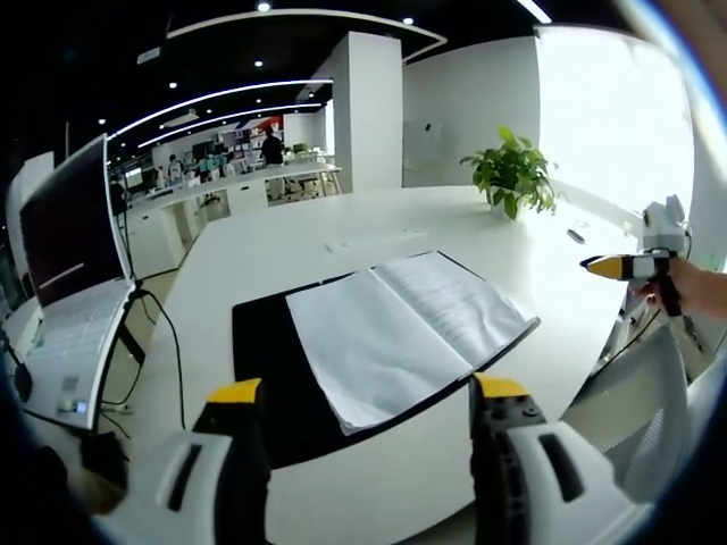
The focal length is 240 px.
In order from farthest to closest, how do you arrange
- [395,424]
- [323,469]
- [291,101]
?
[291,101] → [395,424] → [323,469]

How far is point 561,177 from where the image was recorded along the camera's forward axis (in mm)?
1609

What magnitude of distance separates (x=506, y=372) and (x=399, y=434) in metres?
0.173

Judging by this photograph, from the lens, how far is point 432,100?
2779 millimetres

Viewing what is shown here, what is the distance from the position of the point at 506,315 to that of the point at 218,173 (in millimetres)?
5763

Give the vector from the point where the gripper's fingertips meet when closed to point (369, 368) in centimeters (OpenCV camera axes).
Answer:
(0.1, 6.8, 18.1)

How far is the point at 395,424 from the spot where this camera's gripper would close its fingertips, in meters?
0.165

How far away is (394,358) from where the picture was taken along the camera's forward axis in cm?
30.8

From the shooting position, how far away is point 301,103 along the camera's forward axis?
531.6 centimetres

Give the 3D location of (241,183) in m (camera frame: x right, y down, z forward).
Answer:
(-1.224, -0.870, 2.001)

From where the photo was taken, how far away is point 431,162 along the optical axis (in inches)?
125.36

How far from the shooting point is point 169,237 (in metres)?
1.875

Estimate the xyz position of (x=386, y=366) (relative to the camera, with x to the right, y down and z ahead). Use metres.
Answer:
(0.027, 0.124, 0.298)

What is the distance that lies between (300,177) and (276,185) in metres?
0.484

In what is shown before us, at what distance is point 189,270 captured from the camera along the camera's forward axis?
21.51 inches

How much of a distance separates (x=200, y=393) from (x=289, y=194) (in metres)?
4.347

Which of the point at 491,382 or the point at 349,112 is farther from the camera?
the point at 349,112

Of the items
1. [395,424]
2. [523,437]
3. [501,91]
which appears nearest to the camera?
[523,437]

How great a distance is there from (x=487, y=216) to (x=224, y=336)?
963 mm

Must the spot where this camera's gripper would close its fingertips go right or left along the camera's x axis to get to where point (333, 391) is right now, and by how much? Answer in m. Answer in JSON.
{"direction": "left", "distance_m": 0.044}

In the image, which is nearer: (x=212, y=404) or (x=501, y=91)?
(x=212, y=404)

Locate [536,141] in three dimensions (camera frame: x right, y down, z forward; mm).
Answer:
(1769, -1359, 1732)

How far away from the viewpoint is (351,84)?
218.1 cm

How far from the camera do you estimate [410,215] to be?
0.851 m

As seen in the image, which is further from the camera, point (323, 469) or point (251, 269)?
point (251, 269)

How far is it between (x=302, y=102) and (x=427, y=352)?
23.860 ft

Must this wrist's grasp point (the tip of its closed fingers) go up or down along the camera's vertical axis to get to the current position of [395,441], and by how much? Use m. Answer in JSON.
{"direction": "down", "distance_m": 0.126}
